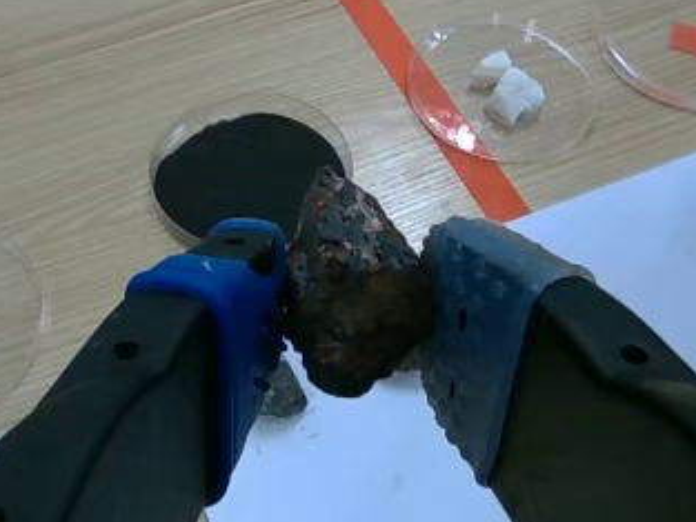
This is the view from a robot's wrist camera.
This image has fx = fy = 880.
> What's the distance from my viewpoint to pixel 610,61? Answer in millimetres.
450 mm.
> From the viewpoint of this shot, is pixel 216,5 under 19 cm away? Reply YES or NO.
NO.
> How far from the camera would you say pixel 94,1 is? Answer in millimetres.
444 mm.
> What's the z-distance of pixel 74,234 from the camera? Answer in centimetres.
36.5 cm.
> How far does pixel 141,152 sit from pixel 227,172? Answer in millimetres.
42 mm.
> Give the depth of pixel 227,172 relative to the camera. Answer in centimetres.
38.7 cm.
